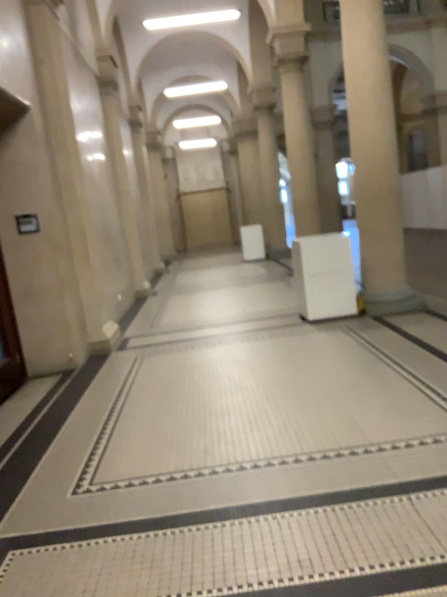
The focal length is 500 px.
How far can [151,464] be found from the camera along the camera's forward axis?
3043 mm

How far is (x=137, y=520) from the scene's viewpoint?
8.14ft

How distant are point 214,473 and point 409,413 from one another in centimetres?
134

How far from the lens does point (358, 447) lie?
9.44 feet

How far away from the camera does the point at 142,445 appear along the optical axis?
10.9ft

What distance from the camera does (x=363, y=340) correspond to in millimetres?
4996

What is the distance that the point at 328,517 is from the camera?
2295mm

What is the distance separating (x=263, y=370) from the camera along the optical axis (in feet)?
14.7

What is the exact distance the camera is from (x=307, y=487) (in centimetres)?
255

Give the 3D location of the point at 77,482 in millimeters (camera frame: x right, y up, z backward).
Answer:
(-856, -1077, -2928)

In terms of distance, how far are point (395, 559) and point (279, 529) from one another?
20.1 inches

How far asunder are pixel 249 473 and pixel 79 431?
1495 mm

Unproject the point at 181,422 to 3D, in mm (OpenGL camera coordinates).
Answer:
(-306, -896, -3615)

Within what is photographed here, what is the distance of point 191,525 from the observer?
238 centimetres

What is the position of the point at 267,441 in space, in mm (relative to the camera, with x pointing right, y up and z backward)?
(269, -892, -3133)

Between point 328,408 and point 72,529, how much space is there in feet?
5.99
